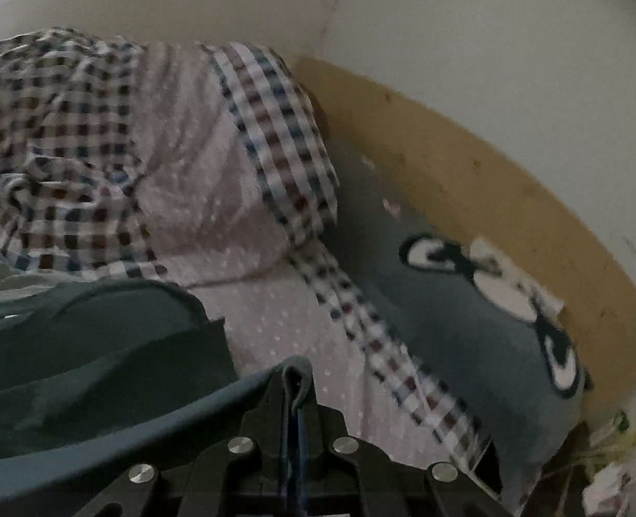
Operator: Give me the range from the camera to the wooden headboard at column 502, row 191.
a) 0.708 metres
b) 0.166 metres
c) 0.343 metres
d) 0.081 metres
Robot: a
Operator: Tell me which of the surface at column 216, row 361 and the surface at column 155, row 266 sits nearer to the lens.
a) the surface at column 155, row 266
b) the surface at column 216, row 361
Robot: b
Operator: Which is further off, the surface at column 204, row 153 or the surface at column 74, row 335?
a) the surface at column 204, row 153
b) the surface at column 74, row 335
Robot: a
